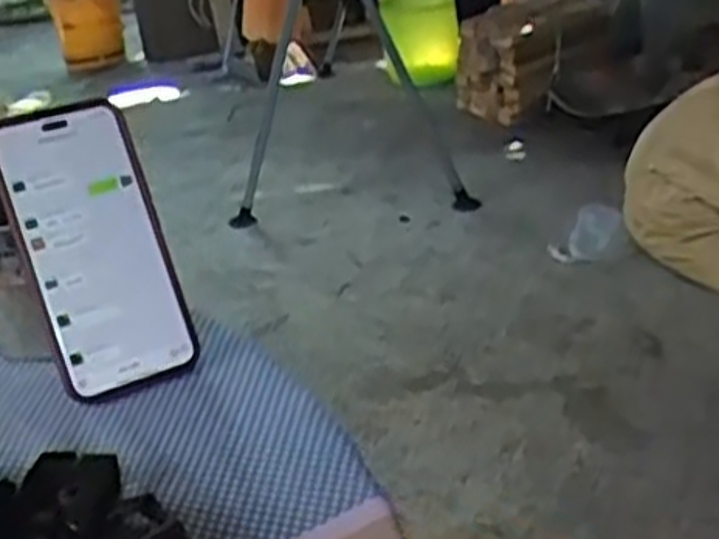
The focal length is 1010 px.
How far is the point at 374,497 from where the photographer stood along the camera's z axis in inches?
18.30

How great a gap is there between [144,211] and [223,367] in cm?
9.9

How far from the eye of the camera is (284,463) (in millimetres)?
487

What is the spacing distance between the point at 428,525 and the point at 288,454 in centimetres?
119.7

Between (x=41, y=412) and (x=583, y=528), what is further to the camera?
(x=583, y=528)

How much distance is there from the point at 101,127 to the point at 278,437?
206 mm

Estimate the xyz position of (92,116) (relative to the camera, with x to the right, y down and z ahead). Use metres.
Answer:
(-0.151, -0.086, 0.571)

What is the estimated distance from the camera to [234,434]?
20.26 inches

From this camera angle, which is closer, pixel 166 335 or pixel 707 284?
pixel 166 335

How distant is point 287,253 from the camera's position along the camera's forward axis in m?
2.698

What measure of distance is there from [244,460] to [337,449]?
0.046m

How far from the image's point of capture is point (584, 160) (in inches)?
111.19

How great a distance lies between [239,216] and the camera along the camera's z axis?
2.884 m

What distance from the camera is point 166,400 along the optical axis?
0.547 meters

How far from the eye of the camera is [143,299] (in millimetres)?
569

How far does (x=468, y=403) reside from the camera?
1905mm

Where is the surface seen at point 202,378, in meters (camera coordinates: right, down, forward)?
(-0.088, 0.061, 0.561)

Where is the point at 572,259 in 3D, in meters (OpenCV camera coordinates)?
(0.533, -0.025, 2.511)

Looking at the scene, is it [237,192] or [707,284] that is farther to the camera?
[237,192]

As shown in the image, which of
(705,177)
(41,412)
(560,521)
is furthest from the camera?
(705,177)

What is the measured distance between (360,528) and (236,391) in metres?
0.133

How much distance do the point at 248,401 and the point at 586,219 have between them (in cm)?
213.5

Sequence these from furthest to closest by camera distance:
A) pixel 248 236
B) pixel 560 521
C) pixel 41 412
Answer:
pixel 248 236 > pixel 560 521 > pixel 41 412
